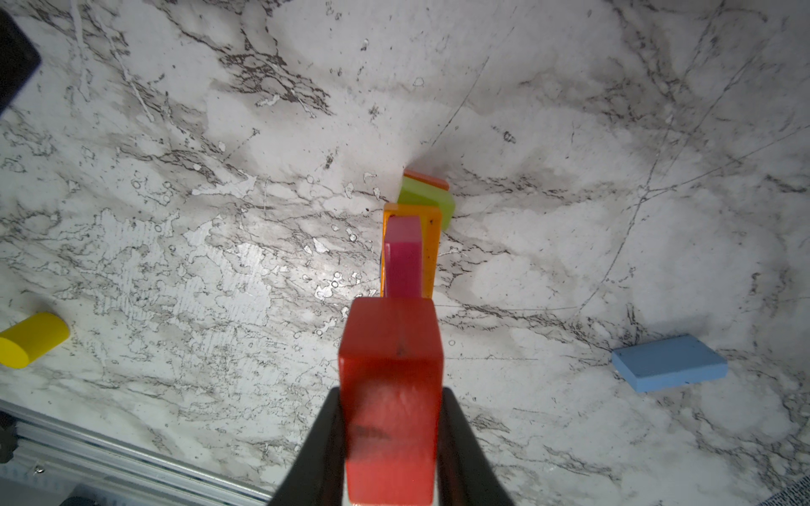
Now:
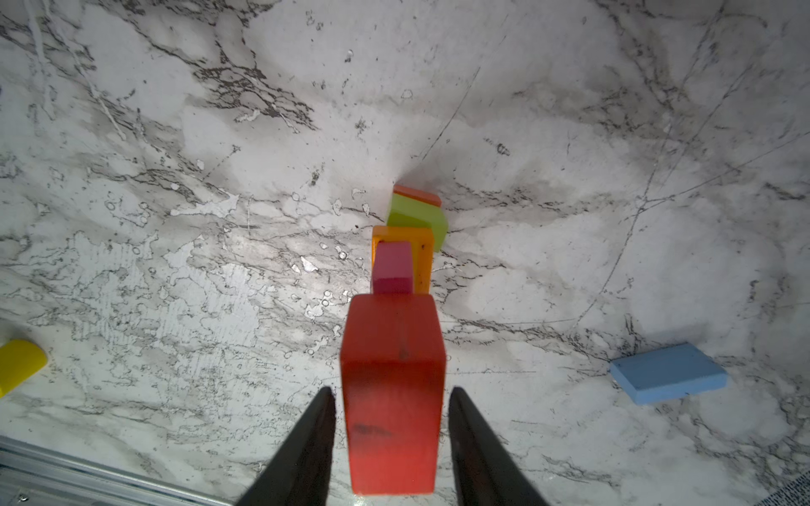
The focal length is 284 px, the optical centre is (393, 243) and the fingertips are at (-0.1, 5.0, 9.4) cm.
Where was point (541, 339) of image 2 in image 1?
[543, 326]
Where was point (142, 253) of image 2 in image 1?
[163, 231]
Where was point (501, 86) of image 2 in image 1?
[508, 75]
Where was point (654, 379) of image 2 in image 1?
[655, 368]
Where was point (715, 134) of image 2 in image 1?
[716, 126]
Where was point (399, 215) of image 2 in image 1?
[409, 193]
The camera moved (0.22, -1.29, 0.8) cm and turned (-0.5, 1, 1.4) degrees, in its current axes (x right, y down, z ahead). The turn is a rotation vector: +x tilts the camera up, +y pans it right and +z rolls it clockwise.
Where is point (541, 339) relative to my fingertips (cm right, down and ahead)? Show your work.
Same point in image 1: (543, 326)
Lens distortion: small
With the camera's turn undone = (543, 326) rotated by (0.5, -1, -1.4) degrees = (538, 319)
Disparity in y = 319 - 339 = -20 px
Pixels from centre = 319 - 243 = 76 px
Depth = (focal length * move down - pixels from centre * move ahead) / disparity = (284 * (-1.29) - 76 * 0.8) / (-20) = (-366.36 - 60.8) / (-20) = -427.16 / (-20) = 21.4 cm
Right of the camera: about 11.2 cm
Down from the camera: about 6.8 cm
Offset = (right, down, depth) - fingertips = (11.2, 6.8, 21.4) - (-0.1, 5.0, 9.4) = (11.3, 1.8, 12.0) cm
Would the fingertips close on that exact spot? no
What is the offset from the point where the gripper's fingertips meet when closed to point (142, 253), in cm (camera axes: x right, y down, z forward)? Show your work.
Same point in image 1: (163, 231)
Lens distortion: small, but non-square pixels can throw off triangulation
Depth: about 19.8 cm
Right of the camera = (x - centre x) * depth / focal length = (142 - 393) * 19.8 / 284 = -17.5 cm
Down from the camera = (y - centre y) * depth / focal length = (253 - 243) * 19.8 / 284 = 0.7 cm
Offset = (right, down, depth) - fingertips = (-17.5, 0.7, 19.8) - (-0.1, 5.0, 9.4) = (-17.4, -4.3, 10.4) cm
Would the fingertips close on that exact spot? no
